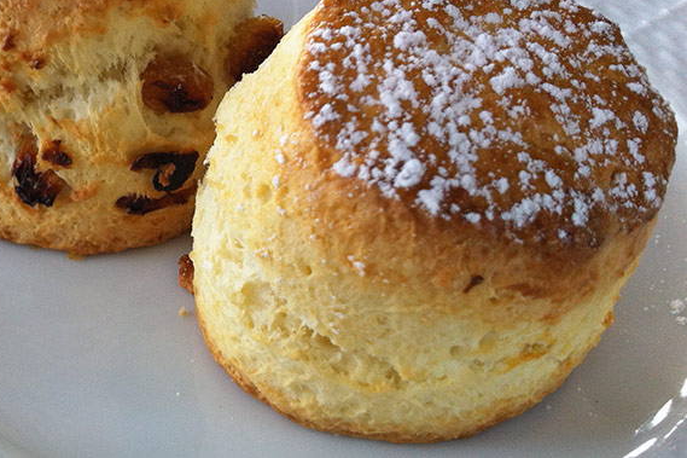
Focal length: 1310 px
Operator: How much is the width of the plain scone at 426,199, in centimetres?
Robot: Approximately 6 centimetres.
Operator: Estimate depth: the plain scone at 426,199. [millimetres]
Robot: The depth is 173 millimetres.
